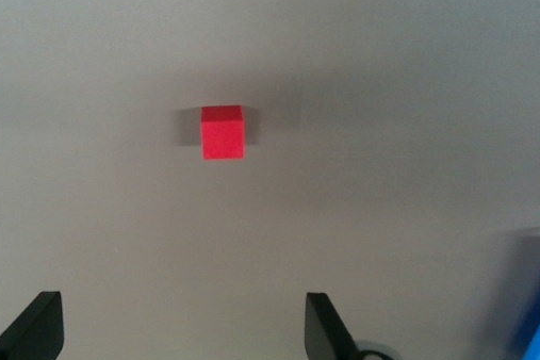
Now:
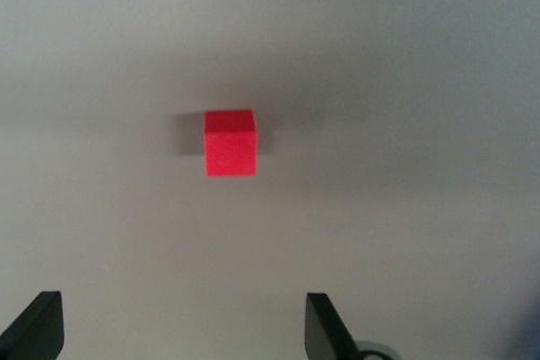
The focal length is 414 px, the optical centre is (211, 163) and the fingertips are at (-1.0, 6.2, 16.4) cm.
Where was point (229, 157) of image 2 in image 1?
[222, 142]
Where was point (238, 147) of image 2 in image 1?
[229, 134]
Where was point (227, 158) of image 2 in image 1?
[220, 143]
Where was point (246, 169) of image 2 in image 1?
[237, 153]
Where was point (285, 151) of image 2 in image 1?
[270, 141]
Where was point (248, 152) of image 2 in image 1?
[238, 138]
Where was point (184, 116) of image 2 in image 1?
[181, 111]
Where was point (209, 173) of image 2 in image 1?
[205, 156]
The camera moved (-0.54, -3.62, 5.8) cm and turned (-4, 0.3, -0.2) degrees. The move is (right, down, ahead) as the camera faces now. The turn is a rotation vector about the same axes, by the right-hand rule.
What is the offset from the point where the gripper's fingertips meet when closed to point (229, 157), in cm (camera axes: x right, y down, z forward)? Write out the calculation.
In image 1: (222, 142)
Lens distortion: small
With the camera's turn undone = (222, 142) rotated by (4, -0.3, 0.2) degrees = (220, 113)
Disparity in y = 113 − 157 = -44 px
Pixels from centre = 113 − 163 = -50 px
Depth = (focal length × move down − pixels from centre × move ahead) ÷ disparity = (414 × (-3.62) − (-50) × 5.8) ÷ (-44) = (-1498.68 − (-290)) ÷ (-44) = -1208.68 ÷ (-44) = 27.5 cm
Right of the camera = (x − centre x) × depth ÷ focal length = (229 − 211) × 27.5 ÷ 414 = 1.2 cm
Down from the camera = (y − centre y) × depth ÷ focal length = (157 − 163) × 27.5 ÷ 414 = -0.4 cm
From the fingertips = (right, down, depth) − fingertips = (1.2, -0.4, 27.5) − (-1.0, 6.2, 16.4) = (2.2, -6.6, 11.1) cm
Would closing now pinch that exact spot? no
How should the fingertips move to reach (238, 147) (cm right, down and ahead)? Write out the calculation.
In image 1: (229, 134)
Lens distortion: small
With the camera's turn undone = (229, 134) rotated by (4, -0.3, 0.2) degrees = (227, 105)
Disparity in y = 105 − 147 = -42 px
Pixels from centre = 105 − 163 = -58 px
Depth = (focal length × move down − pixels from centre × move ahead) ÷ disparity = (414 × (-3.62) − (-58) × 5.8) ÷ (-42) = (-1498.68 − (-336.4)) ÷ (-42) = -1162.28 ÷ (-42) = 27.7 cm
Right of the camera = (x − centre x) × depth ÷ focal length = (238 − 211) × 27.7 ÷ 414 = 1.8 cm
Down from the camera = (y − centre y) × depth ÷ focal length = (147 − 163) × 27.7 ÷ 414 = -1.1 cm
From the fingertips = (right, down, depth) − fingertips = (1.8, -1.1, 27.7) − (-1.0, 6.2, 16.4) = (2.8, -7.3, 11.3) cm
Would closing now pinch that exact spot? no
